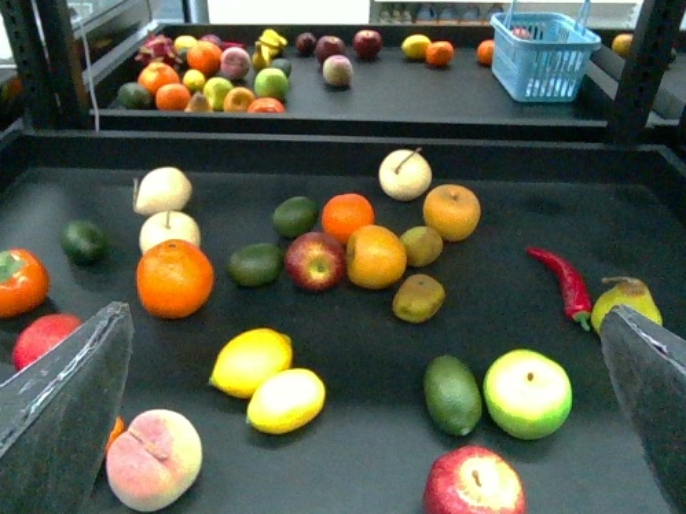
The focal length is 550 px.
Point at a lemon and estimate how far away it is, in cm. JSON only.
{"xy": [250, 360], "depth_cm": 59.1}
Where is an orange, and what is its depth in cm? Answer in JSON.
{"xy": [175, 276], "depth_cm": 66.2}
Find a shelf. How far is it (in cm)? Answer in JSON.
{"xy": [510, 230], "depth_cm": 87.2}
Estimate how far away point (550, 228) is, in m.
0.87
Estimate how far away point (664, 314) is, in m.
0.71
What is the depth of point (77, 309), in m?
0.72
